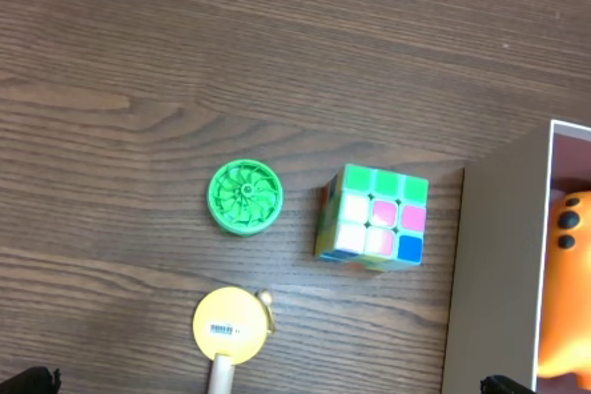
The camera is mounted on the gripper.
<question>Starting above the green round disc, does the gripper need to move left in the image to reach the colour puzzle cube at (x=369, y=237)?</question>
<answer>No</answer>
<question>Which one, the colour puzzle cube at (x=369, y=237) or the green round disc, is not the leftmost of the two?</question>
<answer>The colour puzzle cube</answer>
<question>Pushing the box at (x=570, y=157) from its right side in the image, would it travel toward the edge or the middle of the photo?</question>
<answer>The middle</answer>
<question>If the box at (x=570, y=157) were nudged away from the picture's centre line, which way would it travel, right or left?</question>
<answer>Right</answer>
